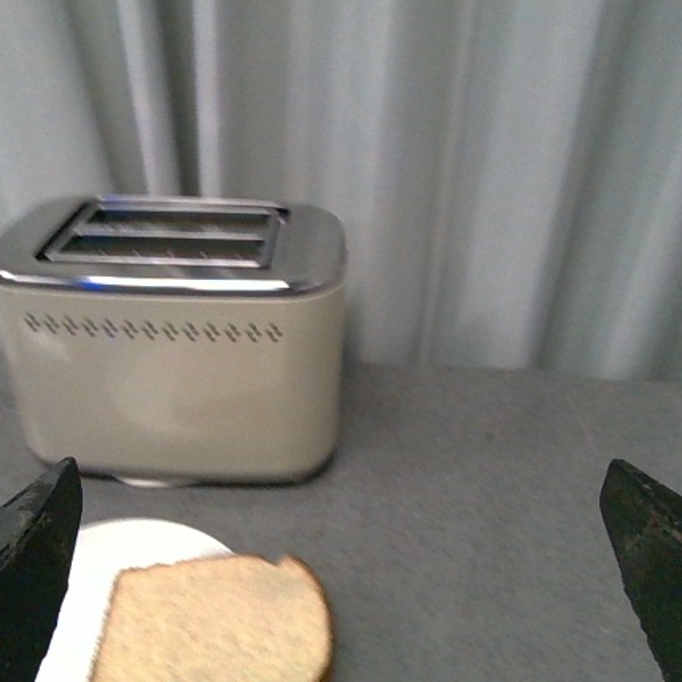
If the image were mirrored left to right before planning, on which side, right or left, would the toaster appear?
right
With columns numbered from the left edge, is the column shift that would bring the toaster to the centre negative or positive?
positive
If the plate at (110, 547) swapped spots with whatever lies at the centre of the frame, would the centre item head left or right?
left
